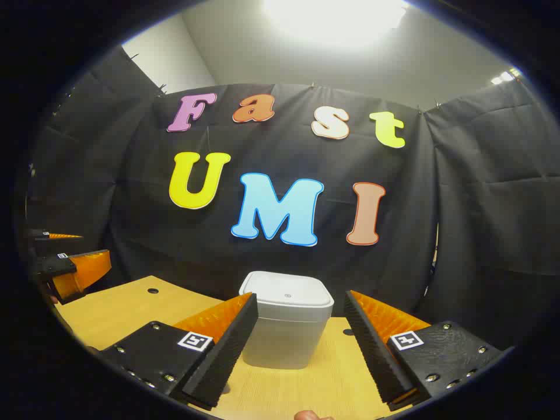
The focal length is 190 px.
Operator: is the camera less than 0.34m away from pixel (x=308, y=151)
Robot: no
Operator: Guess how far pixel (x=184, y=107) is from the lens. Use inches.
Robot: 33.9in, roughly.
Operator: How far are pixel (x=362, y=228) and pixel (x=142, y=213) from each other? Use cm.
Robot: About 108.7cm apart.
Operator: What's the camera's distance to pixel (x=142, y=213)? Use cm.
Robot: It's about 79.1cm away.
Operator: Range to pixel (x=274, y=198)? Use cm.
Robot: That's 74.1cm.
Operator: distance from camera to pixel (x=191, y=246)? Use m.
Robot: The depth is 0.765m.
